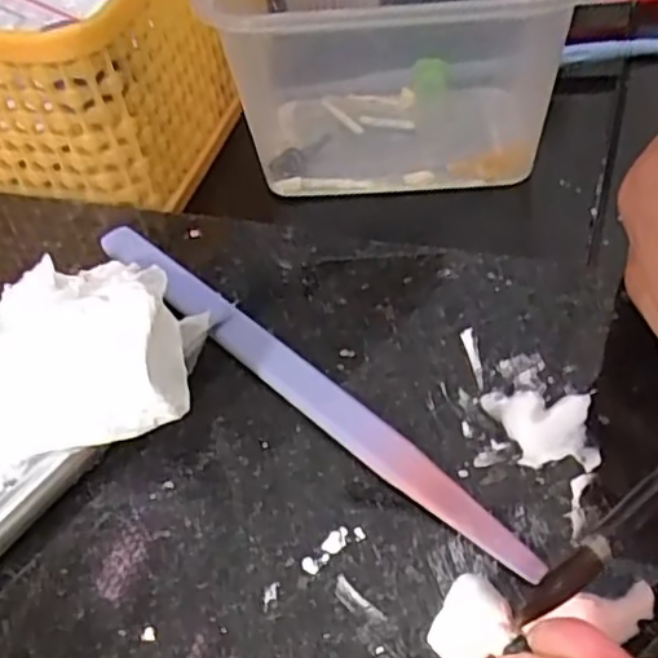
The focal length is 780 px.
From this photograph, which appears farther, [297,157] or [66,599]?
[297,157]

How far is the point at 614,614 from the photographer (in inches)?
5.01

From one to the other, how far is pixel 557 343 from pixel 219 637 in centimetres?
9.7

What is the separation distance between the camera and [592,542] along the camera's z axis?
0.100 meters

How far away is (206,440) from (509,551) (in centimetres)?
6.8

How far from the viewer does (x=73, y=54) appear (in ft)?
0.684

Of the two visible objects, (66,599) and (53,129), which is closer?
(66,599)

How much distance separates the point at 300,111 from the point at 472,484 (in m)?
0.181

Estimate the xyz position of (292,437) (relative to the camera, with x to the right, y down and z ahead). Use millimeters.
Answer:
(-8, 24, 163)

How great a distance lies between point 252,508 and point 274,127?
0.174 m

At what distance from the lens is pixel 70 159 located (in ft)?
0.758

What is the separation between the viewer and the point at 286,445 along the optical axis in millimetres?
162

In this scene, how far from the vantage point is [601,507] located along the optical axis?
0.143 metres

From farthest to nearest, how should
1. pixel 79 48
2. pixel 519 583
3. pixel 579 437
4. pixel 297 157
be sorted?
1. pixel 297 157
2. pixel 79 48
3. pixel 579 437
4. pixel 519 583

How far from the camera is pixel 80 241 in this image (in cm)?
22.0

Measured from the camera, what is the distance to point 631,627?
0.125 metres

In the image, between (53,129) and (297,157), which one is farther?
(297,157)

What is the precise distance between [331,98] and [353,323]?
0.428ft

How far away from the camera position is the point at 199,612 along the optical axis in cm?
13.7

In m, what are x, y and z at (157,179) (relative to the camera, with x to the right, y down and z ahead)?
(-0.050, -0.041, 0.243)

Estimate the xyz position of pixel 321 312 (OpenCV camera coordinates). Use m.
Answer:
(-0.002, -0.003, 0.190)

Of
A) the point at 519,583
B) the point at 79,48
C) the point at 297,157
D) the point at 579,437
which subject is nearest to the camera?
the point at 519,583

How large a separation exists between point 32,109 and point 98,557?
12.9cm
